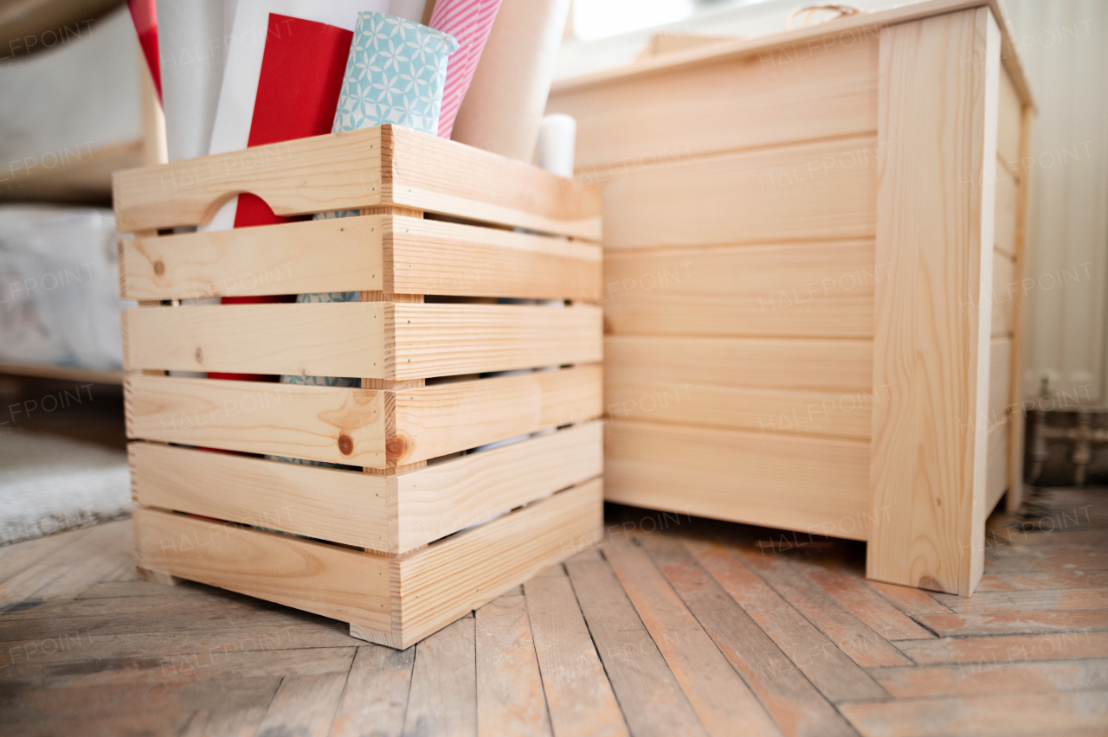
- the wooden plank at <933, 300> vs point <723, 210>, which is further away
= point <723, 210>
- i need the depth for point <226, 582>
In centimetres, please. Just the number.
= 66
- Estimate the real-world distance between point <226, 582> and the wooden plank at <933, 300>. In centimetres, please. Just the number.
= 65
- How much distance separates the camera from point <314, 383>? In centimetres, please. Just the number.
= 61
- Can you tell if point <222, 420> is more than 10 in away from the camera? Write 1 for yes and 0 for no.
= 1
